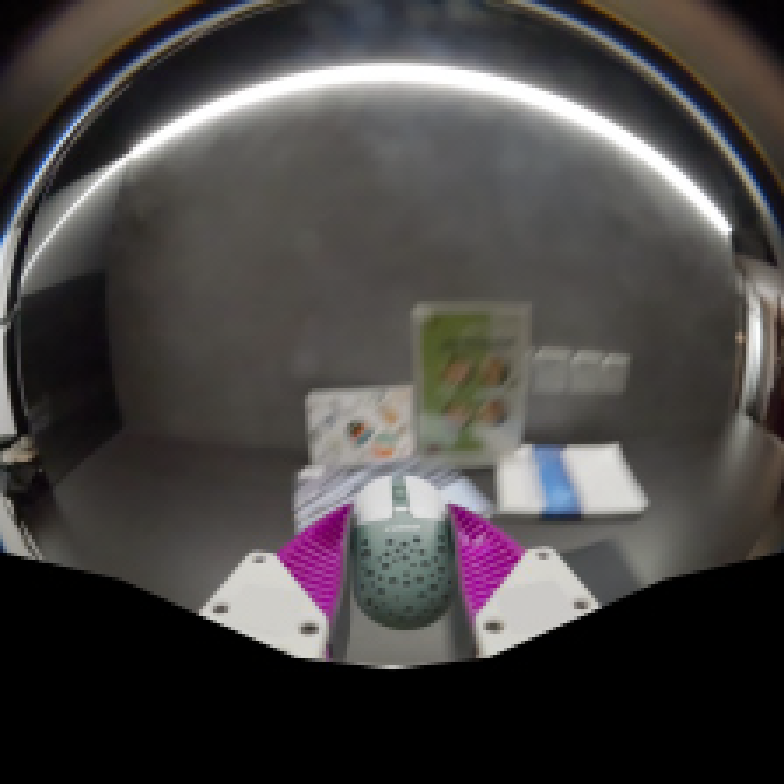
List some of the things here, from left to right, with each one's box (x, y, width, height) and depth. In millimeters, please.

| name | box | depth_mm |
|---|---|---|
| green picture box | [413, 301, 119, 168] | 541 |
| white blue folded towel | [497, 444, 151, 74] | 494 |
| white wall socket | [532, 346, 42, 50] | 620 |
| white wall socket | [570, 350, 36, 46] | 618 |
| white wall socket | [598, 354, 32, 42] | 609 |

